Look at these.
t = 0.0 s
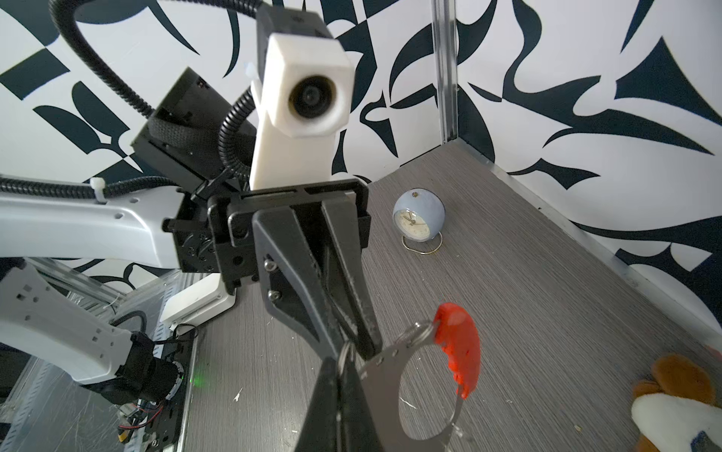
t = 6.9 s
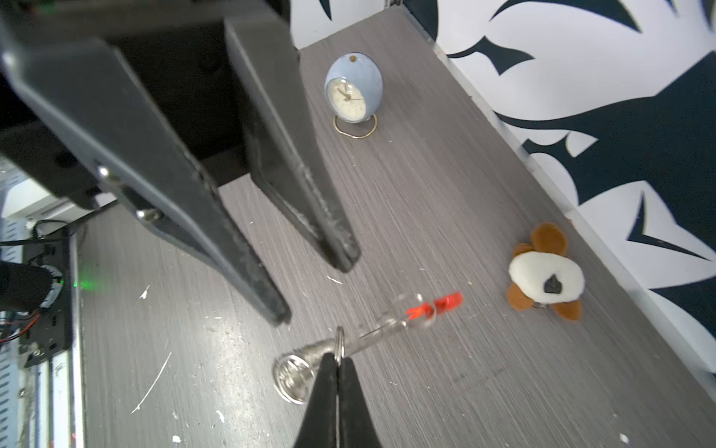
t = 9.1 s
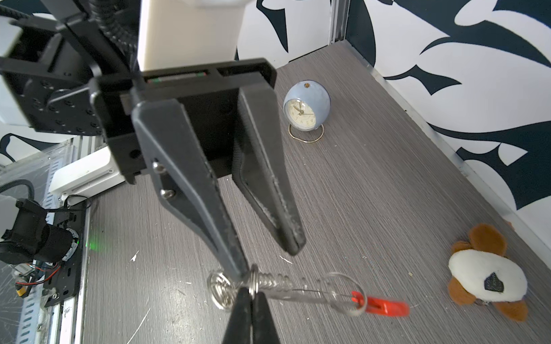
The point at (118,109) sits 4.1 in from the camera.
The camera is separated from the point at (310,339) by 12.9 in.
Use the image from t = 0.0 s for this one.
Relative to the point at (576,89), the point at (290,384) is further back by 3.2 in.
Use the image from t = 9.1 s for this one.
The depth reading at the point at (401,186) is 16.4 in.
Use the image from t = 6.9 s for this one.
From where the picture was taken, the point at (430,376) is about 12.1 in away.
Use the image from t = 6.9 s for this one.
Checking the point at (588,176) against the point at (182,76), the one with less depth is the point at (182,76).
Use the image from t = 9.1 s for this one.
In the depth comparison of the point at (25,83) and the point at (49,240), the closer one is the point at (25,83).
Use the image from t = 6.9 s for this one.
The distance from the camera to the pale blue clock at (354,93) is 14.3 in.
